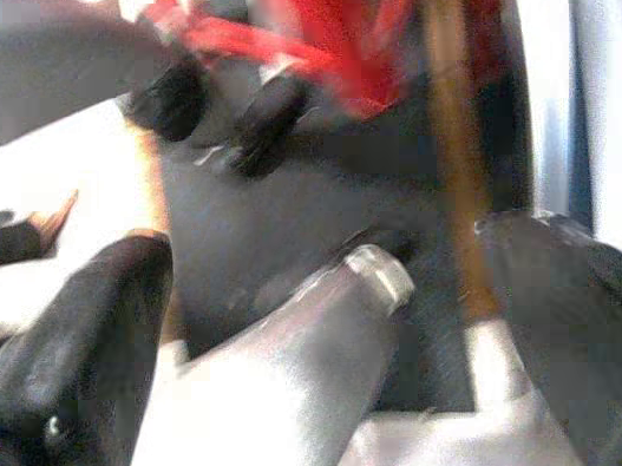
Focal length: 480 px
- Estimate the camera's range to the spot at (576, 391).
- 3.0 in
- the spot at (332, 414) vs the spot at (564, 343), which is further away
- the spot at (332, 414)
- What's the distance from my viewpoint to the spot at (496, 257)?
- 3.9 in
